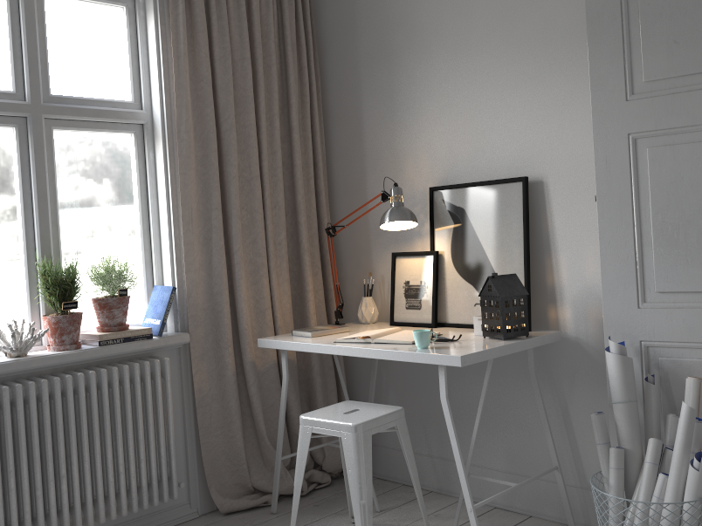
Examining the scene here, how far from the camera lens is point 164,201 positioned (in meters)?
3.38

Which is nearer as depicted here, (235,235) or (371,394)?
(235,235)

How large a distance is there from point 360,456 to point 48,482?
1.16 m

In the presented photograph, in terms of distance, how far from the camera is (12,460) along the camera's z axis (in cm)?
276

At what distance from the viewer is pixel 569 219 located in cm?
302

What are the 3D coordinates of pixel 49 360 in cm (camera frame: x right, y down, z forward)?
(-114, 37, 290)

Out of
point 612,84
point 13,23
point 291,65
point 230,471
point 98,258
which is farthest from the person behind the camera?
point 291,65

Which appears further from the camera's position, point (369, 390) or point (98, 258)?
point (369, 390)

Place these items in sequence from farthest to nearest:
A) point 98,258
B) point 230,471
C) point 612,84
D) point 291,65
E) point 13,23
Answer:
point 291,65 → point 230,471 → point 98,258 → point 13,23 → point 612,84

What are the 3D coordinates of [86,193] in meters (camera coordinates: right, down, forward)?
(-1.12, -0.29, 3.24)

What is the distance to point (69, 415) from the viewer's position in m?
2.92

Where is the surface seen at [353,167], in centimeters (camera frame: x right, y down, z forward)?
(1, -47, 382)

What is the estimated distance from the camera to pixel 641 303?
2699mm

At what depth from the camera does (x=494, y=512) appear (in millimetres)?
3289

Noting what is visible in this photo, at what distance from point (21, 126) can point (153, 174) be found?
59 cm

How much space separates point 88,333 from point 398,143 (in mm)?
1610

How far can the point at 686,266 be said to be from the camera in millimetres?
2602

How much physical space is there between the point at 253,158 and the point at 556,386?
1.66 m

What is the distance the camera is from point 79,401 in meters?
2.95

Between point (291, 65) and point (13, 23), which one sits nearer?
point (13, 23)

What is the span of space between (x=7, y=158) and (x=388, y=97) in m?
1.69

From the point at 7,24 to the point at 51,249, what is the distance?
902 millimetres

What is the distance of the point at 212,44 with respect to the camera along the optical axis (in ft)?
11.2
